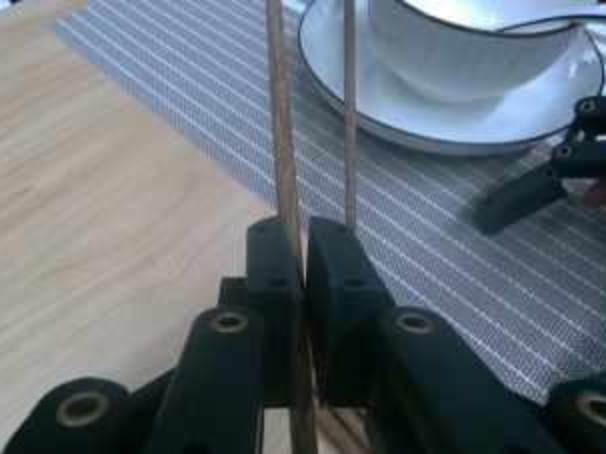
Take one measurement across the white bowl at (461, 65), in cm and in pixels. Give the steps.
True size ~ 8.5 cm
Edges: (376, 45), (545, 69)
Size in the image = sqrt((545 - 376)**2 + (69 - 45)**2) = 171 px
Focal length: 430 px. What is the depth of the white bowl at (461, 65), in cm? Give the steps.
Depth = focal length * true size / size in the image = 430 * 8.5 / 171 = 21.4 cm
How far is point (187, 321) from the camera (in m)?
0.201
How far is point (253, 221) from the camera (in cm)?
23.2
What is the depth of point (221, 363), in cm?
6.4
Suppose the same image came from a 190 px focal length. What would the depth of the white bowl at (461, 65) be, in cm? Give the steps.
Depth = focal length * true size / size in the image = 190 * 8.5 / 171 = 9.4 cm
